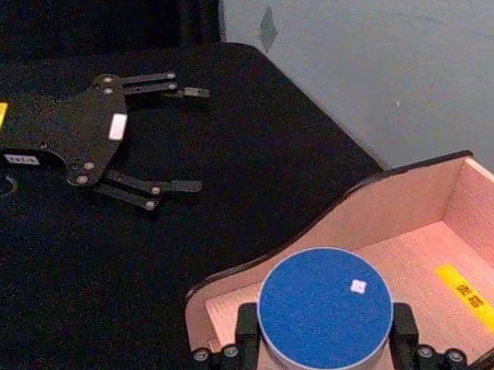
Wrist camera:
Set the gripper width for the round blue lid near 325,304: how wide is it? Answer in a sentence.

The breadth of the round blue lid near 325,304 is about 0.047 m.

